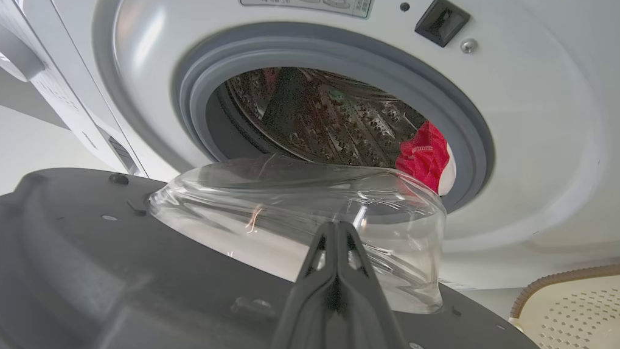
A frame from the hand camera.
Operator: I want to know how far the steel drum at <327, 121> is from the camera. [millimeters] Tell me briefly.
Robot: Seen from the camera, the steel drum at <327, 121> lies at a depth of 727 millimeters.
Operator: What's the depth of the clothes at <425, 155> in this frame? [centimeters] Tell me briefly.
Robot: Along the camera's viewing axis, the clothes at <425, 155> is 39.7 centimeters out.
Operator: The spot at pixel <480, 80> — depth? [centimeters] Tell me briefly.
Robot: Along the camera's viewing axis, the spot at pixel <480, 80> is 19.8 centimeters out.
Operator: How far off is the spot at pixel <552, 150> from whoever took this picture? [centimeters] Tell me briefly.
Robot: The estimated depth of the spot at pixel <552, 150> from the camera is 22.7 centimeters.
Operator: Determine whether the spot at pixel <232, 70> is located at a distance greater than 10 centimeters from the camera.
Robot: yes
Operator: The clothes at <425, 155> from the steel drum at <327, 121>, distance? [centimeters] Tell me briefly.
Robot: From the clothes at <425, 155> to the steel drum at <327, 121> it is 36.3 centimeters.
